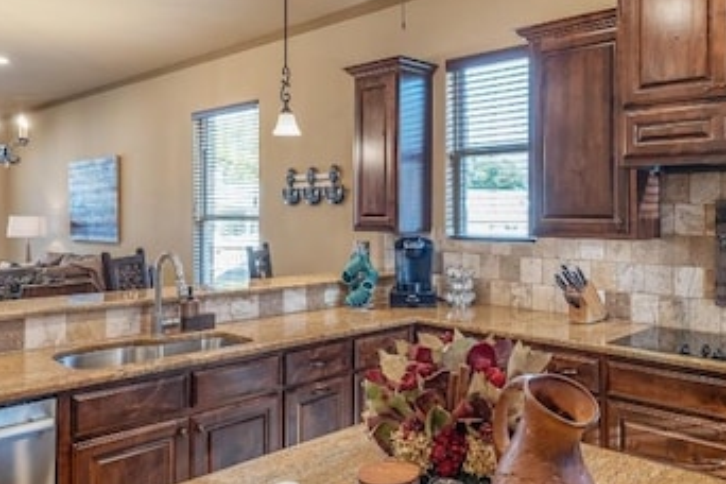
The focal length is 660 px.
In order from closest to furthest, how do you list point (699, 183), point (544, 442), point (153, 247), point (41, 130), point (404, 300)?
1. point (544, 442)
2. point (699, 183)
3. point (404, 300)
4. point (153, 247)
5. point (41, 130)

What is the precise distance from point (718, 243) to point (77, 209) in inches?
283

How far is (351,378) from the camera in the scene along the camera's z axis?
3297 mm

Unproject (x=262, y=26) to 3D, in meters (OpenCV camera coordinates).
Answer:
(-0.75, -1.68, 5.27)

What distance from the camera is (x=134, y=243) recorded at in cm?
719

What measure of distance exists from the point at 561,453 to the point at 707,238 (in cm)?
240

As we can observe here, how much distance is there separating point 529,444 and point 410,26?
3787 mm

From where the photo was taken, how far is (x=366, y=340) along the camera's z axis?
3350mm

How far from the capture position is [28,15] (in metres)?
5.22

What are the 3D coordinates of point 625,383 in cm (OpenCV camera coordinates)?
(106, 57, 258)

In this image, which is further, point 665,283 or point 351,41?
point 351,41

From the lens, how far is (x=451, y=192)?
409 cm

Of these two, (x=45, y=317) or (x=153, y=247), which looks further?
(x=153, y=247)

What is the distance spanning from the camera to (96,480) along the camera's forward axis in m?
2.54

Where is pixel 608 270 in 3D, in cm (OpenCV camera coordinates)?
(126, 15, 327)

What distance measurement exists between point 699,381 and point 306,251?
326cm

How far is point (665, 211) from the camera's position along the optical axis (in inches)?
119

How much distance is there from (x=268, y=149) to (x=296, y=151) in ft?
1.28

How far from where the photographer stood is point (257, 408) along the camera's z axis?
9.69 ft

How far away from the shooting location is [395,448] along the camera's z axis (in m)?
1.12

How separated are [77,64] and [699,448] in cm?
639

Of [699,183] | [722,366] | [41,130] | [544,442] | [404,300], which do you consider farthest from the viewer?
[41,130]

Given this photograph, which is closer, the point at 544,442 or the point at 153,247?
the point at 544,442
